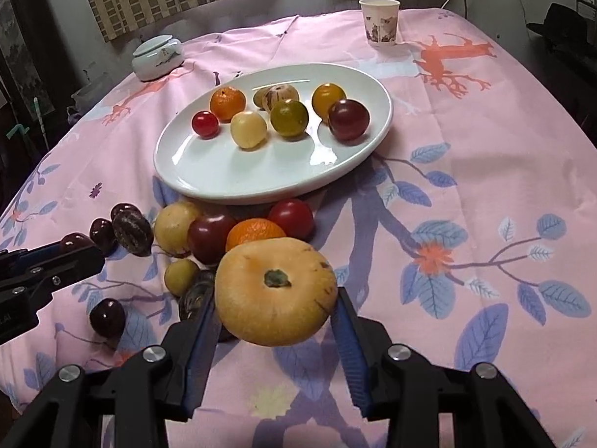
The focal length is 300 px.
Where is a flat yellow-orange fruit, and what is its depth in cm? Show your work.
Position in the image: (276, 289)
Edges: (214, 286), (337, 297)
Size in the image = sqrt((337 - 214)**2 + (297 - 286)**2) = 123 px
Real size ~ 4.5 cm
Depth = focal length * real size / size in the image = 300 * 4.5 / 123 = 11.0 cm
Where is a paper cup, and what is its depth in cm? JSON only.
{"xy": [379, 21], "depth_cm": 40.8}
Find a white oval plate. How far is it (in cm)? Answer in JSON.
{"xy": [233, 174], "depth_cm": 28.5}
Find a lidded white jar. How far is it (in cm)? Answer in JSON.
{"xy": [158, 57], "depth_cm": 59.1}
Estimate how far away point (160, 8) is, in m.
1.044
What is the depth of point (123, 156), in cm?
39.0
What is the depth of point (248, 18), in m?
1.081
